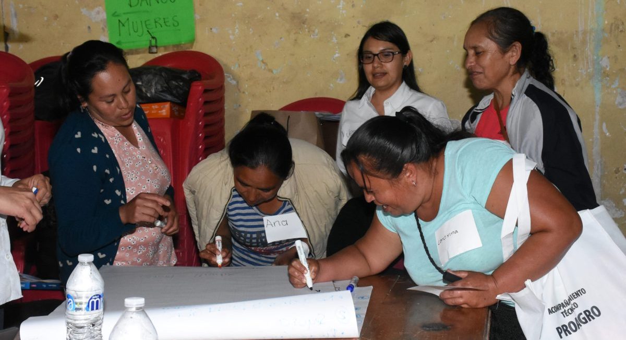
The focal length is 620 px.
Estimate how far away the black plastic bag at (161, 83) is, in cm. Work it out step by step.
Endpoints: (129, 72), (201, 77)
Actual span: about 40.3 cm
Apparent span = sqrt((201 - 129)^2 + (77 - 72)^2) = 72 px
Depth = focal length * actual span / apparent span = 620 * 40.3 / 72 = 347.0 cm
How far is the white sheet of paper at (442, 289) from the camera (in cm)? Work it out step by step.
Endpoints: (408, 289), (482, 289)
Actual span: about 22.6 cm
Apparent span = 482 - 408 = 74 px
Depth = focal length * actual span / apparent span = 620 * 22.6 / 74 = 189.4 cm
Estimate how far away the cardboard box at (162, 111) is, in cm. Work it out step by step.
Endpoints: (143, 110), (185, 109)
Actual span: about 23.2 cm
Apparent span = sqrt((185 - 143)^2 + (110 - 109)^2) = 42 px
Depth = focal length * actual span / apparent span = 620 * 23.2 / 42 = 342.5 cm
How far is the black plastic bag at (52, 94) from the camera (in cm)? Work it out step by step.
Endpoints: (45, 64), (52, 121)
Actual span: about 32.8 cm
Apparent span = sqrt((52 - 45)^2 + (121 - 64)^2) = 57 px
Depth = focal length * actual span / apparent span = 620 * 32.8 / 57 = 356.8 cm
